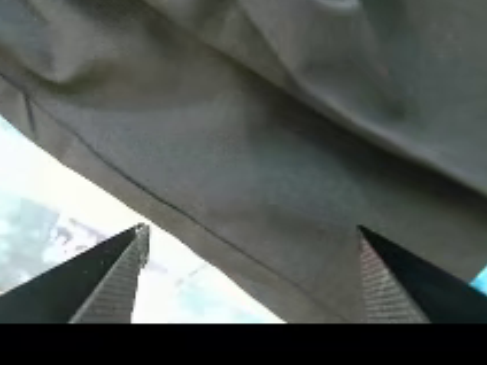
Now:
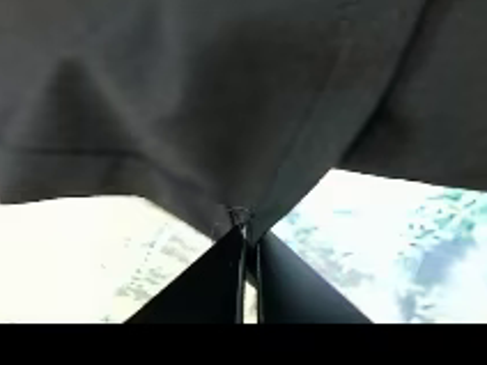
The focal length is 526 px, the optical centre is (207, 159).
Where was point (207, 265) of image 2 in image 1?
on the gripper
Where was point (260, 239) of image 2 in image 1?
on the gripper
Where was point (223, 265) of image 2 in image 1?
on the gripper
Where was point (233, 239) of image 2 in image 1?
on the gripper
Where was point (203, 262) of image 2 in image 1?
on the gripper
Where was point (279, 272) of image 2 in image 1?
on the gripper
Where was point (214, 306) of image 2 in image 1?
on the gripper
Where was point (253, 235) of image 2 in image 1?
on the gripper
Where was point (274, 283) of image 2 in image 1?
on the gripper
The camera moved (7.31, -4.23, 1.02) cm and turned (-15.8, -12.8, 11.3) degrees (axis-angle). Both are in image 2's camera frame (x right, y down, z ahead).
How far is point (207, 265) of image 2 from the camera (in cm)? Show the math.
In image 1: it moves with the camera, so can't triangulate
Depth ~ 13.1 cm
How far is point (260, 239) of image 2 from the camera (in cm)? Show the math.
In image 1: it moves with the camera, so can't triangulate
Depth ~ 15.0 cm
